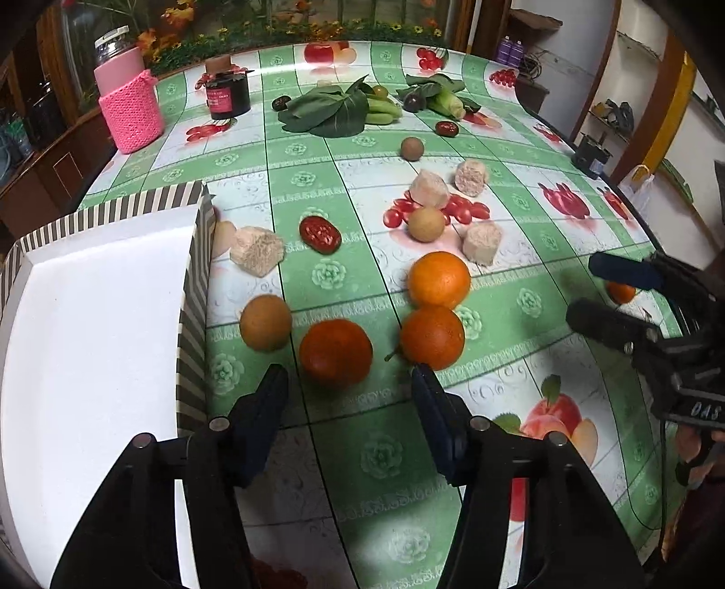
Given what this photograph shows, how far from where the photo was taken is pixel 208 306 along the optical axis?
14.8cm

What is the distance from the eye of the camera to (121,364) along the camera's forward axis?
0.117 meters

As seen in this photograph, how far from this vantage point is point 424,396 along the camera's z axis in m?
0.091

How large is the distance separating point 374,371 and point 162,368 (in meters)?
0.113

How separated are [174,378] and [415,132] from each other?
0.320 meters

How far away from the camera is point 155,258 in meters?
0.157

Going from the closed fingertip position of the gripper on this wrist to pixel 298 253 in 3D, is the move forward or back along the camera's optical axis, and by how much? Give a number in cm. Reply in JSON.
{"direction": "forward", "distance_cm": 4.0}

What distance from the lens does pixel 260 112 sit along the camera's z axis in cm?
29.4

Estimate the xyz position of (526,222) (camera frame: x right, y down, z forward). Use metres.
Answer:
(0.156, -0.066, 0.205)

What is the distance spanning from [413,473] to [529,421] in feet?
0.235

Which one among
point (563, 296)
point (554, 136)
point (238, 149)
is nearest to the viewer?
point (563, 296)

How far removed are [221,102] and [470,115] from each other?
362mm

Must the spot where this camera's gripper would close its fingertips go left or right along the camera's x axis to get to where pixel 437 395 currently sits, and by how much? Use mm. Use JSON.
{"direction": "right", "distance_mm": 30}

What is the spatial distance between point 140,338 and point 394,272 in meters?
0.158

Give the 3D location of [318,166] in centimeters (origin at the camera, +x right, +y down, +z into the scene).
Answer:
(-2.6, -11.3, 22.1)

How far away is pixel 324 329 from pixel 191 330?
6.2 cm

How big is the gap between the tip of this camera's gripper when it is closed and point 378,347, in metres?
0.021

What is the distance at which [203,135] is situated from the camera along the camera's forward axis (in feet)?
0.858

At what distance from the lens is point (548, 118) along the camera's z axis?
43.43 inches

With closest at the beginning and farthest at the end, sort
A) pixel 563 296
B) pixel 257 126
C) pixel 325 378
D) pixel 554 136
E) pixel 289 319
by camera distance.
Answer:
1. pixel 325 378
2. pixel 289 319
3. pixel 563 296
4. pixel 257 126
5. pixel 554 136

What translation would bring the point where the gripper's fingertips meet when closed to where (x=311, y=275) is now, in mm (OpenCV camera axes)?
(-22, -48, 32)

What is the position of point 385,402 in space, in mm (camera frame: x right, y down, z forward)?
(17, 50, 127)

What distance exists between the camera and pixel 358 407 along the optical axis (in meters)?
0.125

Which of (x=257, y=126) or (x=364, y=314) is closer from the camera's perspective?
(x=364, y=314)

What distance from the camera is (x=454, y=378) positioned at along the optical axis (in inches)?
5.26

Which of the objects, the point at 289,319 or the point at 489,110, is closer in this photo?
the point at 289,319

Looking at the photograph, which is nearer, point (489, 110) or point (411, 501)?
point (411, 501)
